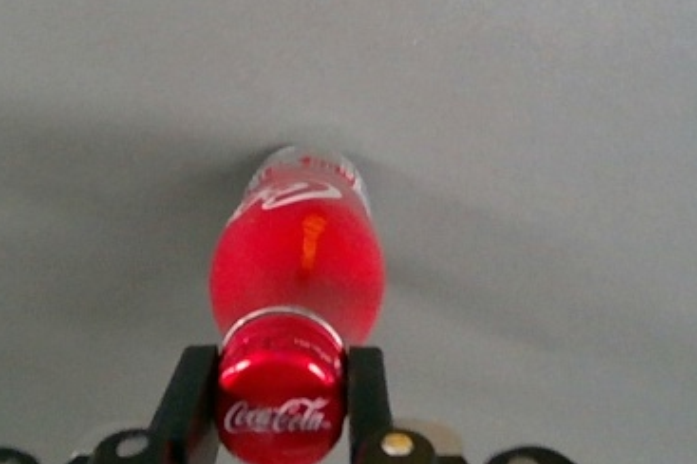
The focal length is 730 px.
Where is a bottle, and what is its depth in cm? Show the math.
Position in the image: (299, 270)
Edges: (213, 309), (378, 309)
Size in pixels = 378 - 213 = 165 px
True size ≈ 4.3 cm
Distance from the camera = focal length × true size / size in pixels = 730 × 4.3 / 165 = 19.0 cm
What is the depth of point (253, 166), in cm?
32.9
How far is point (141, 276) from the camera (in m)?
0.34
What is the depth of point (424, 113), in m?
0.32
